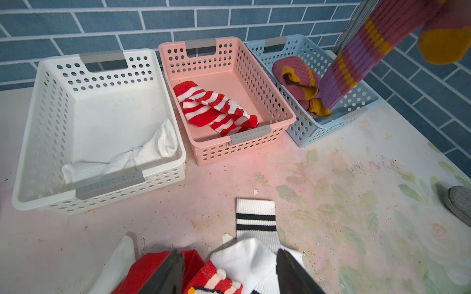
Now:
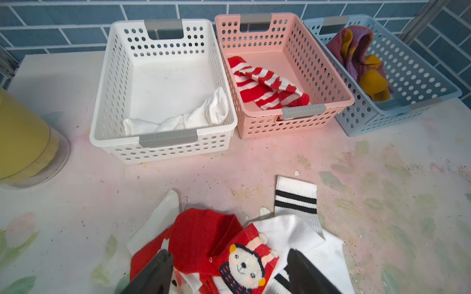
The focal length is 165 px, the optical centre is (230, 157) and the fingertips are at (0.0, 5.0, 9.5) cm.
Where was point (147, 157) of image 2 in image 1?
[94, 204]
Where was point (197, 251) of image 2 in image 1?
out of view
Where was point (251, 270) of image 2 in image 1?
out of view
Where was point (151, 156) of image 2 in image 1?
[98, 202]
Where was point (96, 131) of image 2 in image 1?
[20, 192]
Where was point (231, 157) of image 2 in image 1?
[190, 187]
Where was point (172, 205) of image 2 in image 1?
[126, 253]
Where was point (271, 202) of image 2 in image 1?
[233, 226]
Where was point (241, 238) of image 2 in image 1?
[199, 279]
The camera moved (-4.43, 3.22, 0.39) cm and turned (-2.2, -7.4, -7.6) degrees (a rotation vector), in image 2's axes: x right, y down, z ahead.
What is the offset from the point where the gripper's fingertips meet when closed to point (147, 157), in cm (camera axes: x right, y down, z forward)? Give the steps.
Match in image 1: (94, 204)
Lens distortion: small
Corrected for the turn = (94, 204) rotated by (2.2, 7.4, 7.6) degrees = (123, 178)
Parallax in x = 123 - 147 = -24 px
Pixels from centre = 123 - 230 = -107 px
Depth = (focal length × move right - pixels from centre × move ahead) / parallax = (165 × (-4.43) - (-107) × 0.39) / (-24) = (-730.95 - (-41.73)) / (-24) = -689.22 / (-24) = 28.7 cm
Right of the camera = (x - centre x) × depth / focal length = (147 - 230) × 28.7 / 165 = -14.4 cm
Down from the camera = (y - centre y) × depth / focal length = (157 - 157) × 28.7 / 165 = 0.0 cm
From the fingertips = (right, down, depth) - fingertips = (-14.4, 0.0, 28.7) - (0.0, 5.0, 9.5) = (-14.4, -5.0, 19.2) cm
Between the fingers? no
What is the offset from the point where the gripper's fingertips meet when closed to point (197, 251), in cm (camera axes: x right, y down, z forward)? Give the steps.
Match in image 1: out of view, so can't triangulate
Depth by eye ≈ 21.2 cm
Right of the camera ≈ -4.2 cm
Down from the camera ≈ 11.3 cm
From the fingertips = (right, down, depth) - fingertips = (-4.2, 11.3, 21.2) - (0.0, 5.0, 9.5) = (-4.2, 6.3, 11.7) cm
Between the fingers? no
